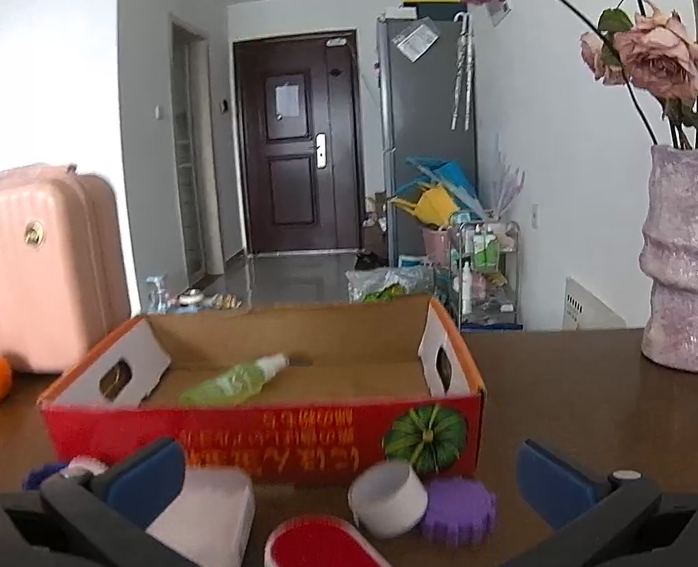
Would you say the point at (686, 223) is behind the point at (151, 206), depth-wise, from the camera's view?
Nope

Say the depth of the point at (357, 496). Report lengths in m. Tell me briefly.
It's 0.298 m away.

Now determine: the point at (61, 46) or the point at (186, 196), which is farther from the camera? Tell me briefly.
Probably the point at (186, 196).

